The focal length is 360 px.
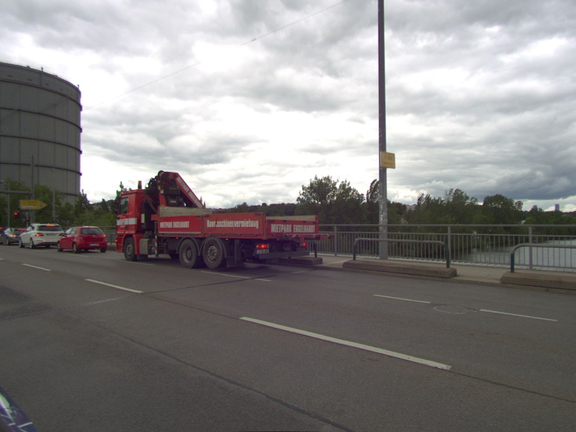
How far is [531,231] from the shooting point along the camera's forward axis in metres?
10.8

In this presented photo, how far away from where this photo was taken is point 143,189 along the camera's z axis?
15.1m

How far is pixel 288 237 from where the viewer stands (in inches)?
399

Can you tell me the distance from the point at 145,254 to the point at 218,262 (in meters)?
5.20

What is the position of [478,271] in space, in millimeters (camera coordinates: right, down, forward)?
(5355, 1511, 10225)

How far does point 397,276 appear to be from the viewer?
9944 mm

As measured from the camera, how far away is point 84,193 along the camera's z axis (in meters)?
53.8

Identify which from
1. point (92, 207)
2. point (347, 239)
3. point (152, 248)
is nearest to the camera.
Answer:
point (152, 248)

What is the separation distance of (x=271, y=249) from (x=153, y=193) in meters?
6.34

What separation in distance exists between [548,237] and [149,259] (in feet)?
46.7

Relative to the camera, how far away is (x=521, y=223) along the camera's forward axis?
10923 millimetres

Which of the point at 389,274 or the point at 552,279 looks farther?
the point at 389,274

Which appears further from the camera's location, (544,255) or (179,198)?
(179,198)

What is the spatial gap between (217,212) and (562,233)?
9.99m

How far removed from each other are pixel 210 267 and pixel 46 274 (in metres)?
4.68

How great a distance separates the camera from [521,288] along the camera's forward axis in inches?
321

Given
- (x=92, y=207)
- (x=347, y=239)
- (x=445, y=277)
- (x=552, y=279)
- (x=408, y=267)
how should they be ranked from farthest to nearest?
(x=92, y=207) > (x=347, y=239) > (x=408, y=267) > (x=445, y=277) > (x=552, y=279)

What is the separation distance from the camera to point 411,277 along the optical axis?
975 cm

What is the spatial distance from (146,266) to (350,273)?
6.84m

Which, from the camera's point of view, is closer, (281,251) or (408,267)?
(408,267)

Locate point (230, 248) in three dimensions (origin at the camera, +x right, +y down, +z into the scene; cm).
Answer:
(-179, 98, 1105)

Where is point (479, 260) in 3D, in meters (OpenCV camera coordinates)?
(6.13, 1.37, 11.68)

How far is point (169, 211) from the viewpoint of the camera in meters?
13.7
